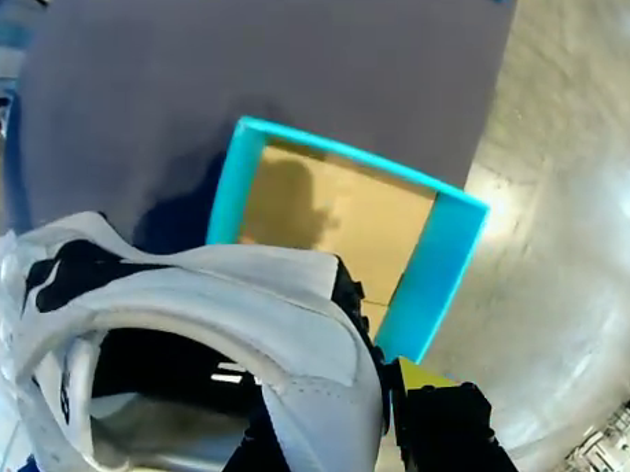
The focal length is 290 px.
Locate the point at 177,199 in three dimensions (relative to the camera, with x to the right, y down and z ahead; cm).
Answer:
(-21.2, -5.6, 40.6)

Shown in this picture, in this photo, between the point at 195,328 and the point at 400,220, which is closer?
the point at 195,328

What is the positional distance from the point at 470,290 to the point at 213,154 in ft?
4.904

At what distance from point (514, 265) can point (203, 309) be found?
178.3 cm

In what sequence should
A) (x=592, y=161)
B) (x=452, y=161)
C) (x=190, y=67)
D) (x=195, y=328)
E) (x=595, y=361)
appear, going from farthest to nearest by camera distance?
(x=595, y=361) > (x=592, y=161) > (x=452, y=161) > (x=190, y=67) > (x=195, y=328)

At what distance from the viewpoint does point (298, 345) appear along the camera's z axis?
0.258ft

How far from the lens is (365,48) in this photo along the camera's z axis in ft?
1.174

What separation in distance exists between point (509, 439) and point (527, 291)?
2.212 meters

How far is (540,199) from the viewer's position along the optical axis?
1290 mm

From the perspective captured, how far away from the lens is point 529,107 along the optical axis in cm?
112.6

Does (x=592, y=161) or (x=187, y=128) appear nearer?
(x=187, y=128)

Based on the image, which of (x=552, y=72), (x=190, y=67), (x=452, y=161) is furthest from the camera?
(x=552, y=72)

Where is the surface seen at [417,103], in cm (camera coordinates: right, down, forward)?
(14.7, -20.5, 38.7)

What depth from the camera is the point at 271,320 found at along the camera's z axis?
0.083 meters

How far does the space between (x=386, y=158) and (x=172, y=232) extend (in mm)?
348

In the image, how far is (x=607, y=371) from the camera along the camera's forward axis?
2099 mm

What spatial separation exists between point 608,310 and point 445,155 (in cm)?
312.2

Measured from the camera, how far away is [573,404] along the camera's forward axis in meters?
2.155

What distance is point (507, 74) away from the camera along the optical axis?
107.2 centimetres

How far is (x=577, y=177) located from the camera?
126.0 centimetres

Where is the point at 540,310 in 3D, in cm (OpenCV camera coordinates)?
(156.6, 52.5, 153.4)

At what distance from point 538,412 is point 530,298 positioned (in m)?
1.902

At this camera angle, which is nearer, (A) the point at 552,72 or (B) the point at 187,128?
(B) the point at 187,128
